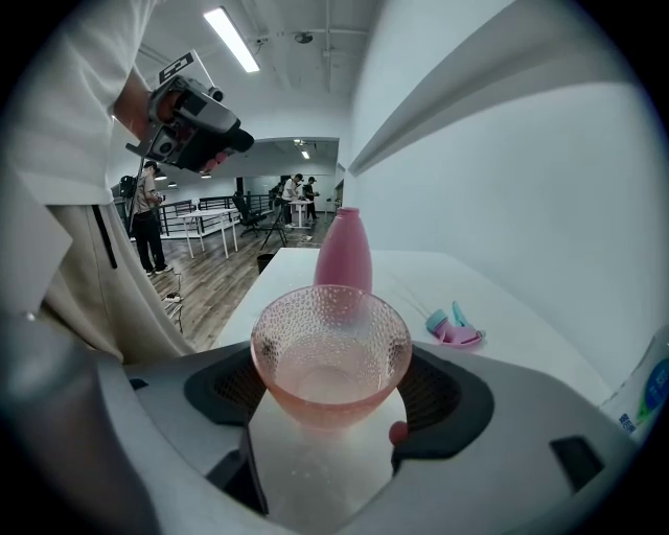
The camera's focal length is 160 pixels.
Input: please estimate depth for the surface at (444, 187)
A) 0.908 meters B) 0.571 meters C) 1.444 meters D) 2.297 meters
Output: B
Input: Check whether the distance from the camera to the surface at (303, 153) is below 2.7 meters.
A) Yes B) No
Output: B
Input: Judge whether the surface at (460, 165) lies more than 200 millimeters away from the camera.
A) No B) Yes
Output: B
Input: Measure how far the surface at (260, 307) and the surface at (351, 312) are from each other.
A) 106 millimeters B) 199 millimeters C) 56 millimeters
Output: B
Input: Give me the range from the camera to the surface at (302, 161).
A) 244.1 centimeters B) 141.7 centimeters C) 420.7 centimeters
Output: C
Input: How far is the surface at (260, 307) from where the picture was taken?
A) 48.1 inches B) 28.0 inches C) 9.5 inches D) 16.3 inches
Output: C
